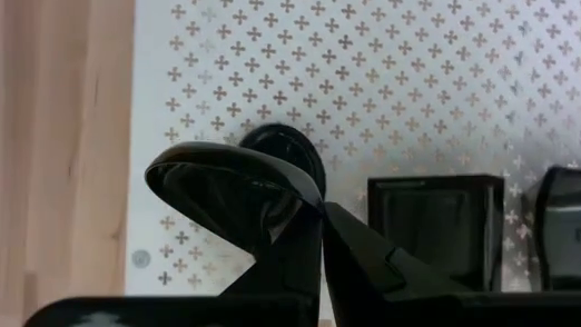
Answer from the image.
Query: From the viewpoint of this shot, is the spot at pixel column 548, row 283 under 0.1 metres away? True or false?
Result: False
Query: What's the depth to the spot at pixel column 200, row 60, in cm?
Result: 18.9 centimetres
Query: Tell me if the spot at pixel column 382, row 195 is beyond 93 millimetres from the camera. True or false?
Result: True
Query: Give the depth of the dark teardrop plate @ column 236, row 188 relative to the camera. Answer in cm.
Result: 12.2 centimetres
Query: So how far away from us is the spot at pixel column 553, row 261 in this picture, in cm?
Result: 17.1 centimetres
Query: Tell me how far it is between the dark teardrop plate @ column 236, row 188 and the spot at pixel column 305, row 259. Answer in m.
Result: 0.057 metres
